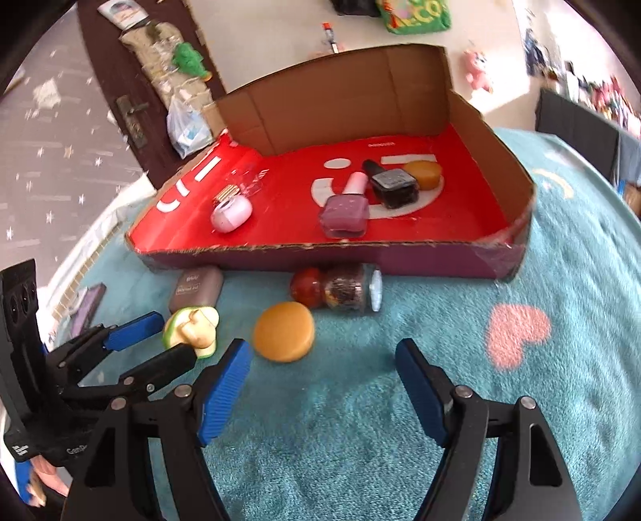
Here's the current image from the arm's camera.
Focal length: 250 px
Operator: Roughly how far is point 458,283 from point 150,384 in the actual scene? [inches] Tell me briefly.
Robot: Point 458,283 and point 150,384 are 7.7 inches apart.
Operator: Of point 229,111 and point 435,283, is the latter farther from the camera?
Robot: No.
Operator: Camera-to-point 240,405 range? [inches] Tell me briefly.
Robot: Measured from the camera, point 240,405 is 5.0 inches away.
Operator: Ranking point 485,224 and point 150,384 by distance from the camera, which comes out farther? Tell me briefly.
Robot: For point 485,224 versus point 150,384, the deeper object is point 485,224.
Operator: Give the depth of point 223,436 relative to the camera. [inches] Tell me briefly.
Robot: From the viewpoint of this photo, point 223,436 is 4.5 inches away.
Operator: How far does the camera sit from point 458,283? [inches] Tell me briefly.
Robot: Looking through the camera, point 458,283 is about 5.5 inches away.
